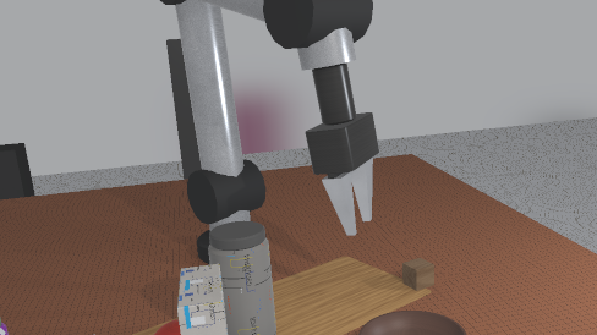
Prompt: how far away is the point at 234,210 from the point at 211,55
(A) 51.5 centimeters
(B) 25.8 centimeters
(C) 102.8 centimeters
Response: B

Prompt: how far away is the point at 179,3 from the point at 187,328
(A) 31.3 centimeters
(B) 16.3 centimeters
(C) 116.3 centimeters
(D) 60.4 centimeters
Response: D

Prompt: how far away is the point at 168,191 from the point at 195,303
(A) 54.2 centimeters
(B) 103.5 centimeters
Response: B

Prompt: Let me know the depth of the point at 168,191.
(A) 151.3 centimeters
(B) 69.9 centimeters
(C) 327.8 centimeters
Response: A

